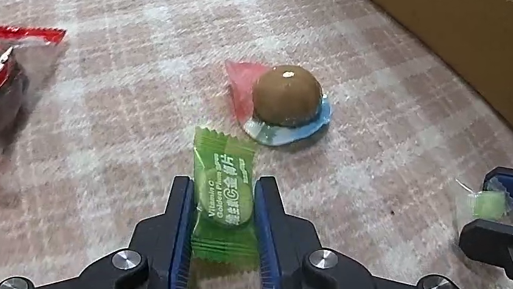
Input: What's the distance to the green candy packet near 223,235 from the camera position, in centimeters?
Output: 10.6 cm
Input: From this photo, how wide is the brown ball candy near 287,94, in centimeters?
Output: 2.8 cm
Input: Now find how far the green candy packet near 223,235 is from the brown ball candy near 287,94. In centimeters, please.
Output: 6.1 cm
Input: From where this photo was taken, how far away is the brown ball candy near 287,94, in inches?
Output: 5.6 in
